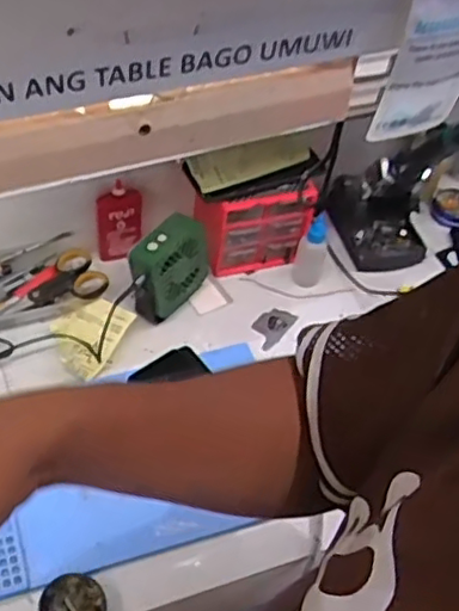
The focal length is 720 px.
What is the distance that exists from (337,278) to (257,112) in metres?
0.472

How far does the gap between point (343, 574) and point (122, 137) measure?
298 mm

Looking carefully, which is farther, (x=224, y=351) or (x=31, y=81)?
(x=224, y=351)

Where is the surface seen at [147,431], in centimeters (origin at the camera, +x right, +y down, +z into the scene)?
(-4.2, 6.4, 36.1)

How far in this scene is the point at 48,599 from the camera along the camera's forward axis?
0.645 m

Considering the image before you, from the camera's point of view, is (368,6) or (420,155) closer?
(368,6)

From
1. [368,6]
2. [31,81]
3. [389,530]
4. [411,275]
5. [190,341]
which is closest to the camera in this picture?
[389,530]

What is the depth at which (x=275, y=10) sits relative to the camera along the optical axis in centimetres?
45.0

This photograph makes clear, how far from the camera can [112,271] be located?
3.043 feet

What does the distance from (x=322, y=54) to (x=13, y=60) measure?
0.199 metres

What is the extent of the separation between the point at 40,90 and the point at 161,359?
0.447 m

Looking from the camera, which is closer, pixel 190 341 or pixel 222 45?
pixel 222 45

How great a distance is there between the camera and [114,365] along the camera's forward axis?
818 mm

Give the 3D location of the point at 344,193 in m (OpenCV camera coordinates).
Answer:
(0.150, -0.145, 0.975)

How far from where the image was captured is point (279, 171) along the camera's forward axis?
89.3 centimetres

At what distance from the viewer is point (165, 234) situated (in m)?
0.828

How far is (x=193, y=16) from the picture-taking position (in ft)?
1.411

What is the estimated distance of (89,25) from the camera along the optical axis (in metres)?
0.405

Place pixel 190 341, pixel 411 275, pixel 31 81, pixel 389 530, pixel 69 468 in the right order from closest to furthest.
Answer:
pixel 389 530 → pixel 69 468 → pixel 31 81 → pixel 190 341 → pixel 411 275

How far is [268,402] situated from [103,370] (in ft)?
1.434

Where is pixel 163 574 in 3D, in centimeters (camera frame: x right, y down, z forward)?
(-6.4, 26.3, 68.2)

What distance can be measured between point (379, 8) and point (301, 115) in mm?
79

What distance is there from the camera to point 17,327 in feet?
2.804
